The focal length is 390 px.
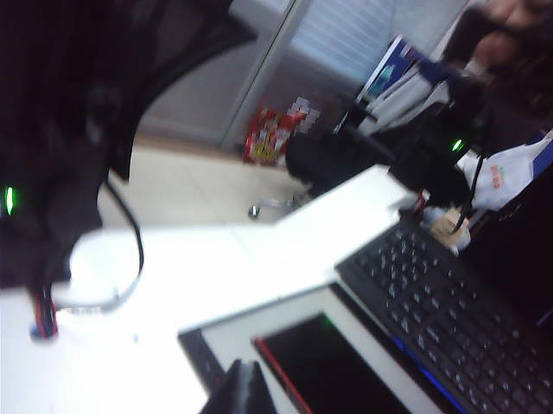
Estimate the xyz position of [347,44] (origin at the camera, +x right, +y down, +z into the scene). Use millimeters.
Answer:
(458, -1176, 2822)

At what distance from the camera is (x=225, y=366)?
352 millimetres

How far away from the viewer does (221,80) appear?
7.626ft

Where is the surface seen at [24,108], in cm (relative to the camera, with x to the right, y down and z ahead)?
(-14.3, -5.5, 21.8)

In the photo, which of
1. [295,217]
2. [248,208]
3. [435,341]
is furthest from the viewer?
[248,208]

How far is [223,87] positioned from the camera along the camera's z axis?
2.366 metres

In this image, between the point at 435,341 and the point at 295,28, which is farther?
the point at 295,28

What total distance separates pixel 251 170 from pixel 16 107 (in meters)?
2.447

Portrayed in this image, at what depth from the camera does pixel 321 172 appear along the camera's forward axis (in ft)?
6.321

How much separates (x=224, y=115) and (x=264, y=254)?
6.903 ft

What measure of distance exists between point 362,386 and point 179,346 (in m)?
0.187

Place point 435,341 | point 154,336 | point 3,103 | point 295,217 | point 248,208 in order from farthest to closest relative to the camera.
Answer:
point 248,208
point 295,217
point 435,341
point 154,336
point 3,103

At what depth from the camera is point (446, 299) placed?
50.7 centimetres

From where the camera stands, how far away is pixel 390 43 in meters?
3.095

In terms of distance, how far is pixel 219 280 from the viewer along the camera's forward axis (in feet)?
1.467

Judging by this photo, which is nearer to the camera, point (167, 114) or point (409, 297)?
point (409, 297)

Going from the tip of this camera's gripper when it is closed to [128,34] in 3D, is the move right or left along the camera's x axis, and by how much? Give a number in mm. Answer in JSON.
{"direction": "left", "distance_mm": 76}

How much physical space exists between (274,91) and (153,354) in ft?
8.193

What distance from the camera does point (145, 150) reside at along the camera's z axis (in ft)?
7.013

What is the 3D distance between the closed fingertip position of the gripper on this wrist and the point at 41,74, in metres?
0.195

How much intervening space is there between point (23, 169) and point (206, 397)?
222 mm

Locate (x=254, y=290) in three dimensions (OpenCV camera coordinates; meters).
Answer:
(-0.035, 0.097, 0.463)

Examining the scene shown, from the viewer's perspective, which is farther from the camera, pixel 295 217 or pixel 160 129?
pixel 160 129

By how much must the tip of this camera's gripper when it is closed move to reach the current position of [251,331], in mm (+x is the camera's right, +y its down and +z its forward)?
(-24, 88, 306)

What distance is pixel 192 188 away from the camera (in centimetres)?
207.9

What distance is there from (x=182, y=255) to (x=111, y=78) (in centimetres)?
25.9

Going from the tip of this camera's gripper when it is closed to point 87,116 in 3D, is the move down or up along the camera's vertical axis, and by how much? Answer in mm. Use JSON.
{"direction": "up", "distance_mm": 92}
